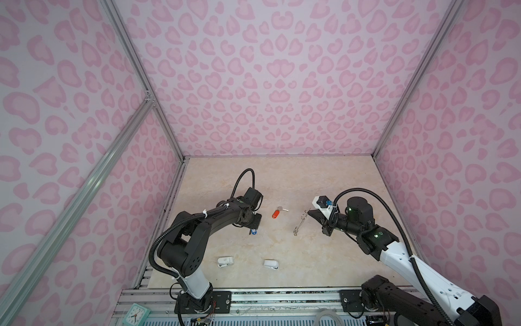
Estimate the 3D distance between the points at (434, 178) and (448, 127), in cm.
20.9
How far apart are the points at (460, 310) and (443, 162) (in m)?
0.60
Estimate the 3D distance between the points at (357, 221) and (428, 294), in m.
0.23
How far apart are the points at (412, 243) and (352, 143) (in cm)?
59.3
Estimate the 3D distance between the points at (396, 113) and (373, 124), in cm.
11.4
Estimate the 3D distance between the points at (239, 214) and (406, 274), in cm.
47.4
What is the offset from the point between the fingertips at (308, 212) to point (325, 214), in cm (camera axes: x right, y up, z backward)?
3.8, 1.3, 10.0
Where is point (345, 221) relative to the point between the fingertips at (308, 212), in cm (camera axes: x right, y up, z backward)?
9.7, -0.8, 11.5
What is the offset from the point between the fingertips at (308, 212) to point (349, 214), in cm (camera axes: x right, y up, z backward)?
9.8, 2.1, 14.6
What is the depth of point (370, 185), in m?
1.09
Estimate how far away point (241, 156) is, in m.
1.25
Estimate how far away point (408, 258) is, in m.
0.51
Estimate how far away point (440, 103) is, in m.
0.80
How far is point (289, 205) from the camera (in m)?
1.02
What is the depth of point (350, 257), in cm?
85.4
